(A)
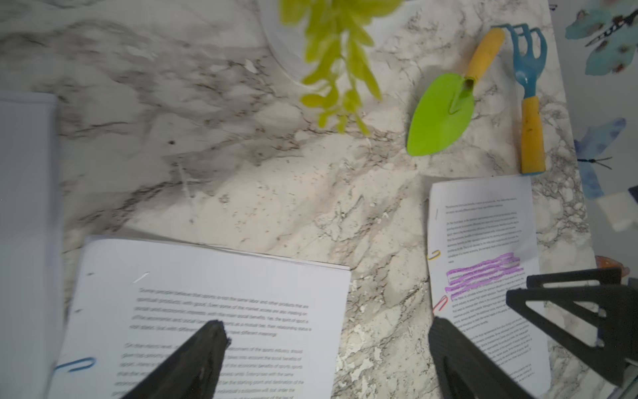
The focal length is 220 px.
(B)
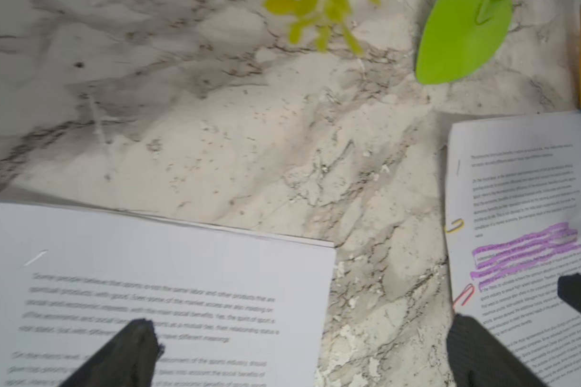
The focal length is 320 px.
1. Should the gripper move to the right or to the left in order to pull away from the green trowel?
Left
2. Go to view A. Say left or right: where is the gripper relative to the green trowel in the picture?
Left
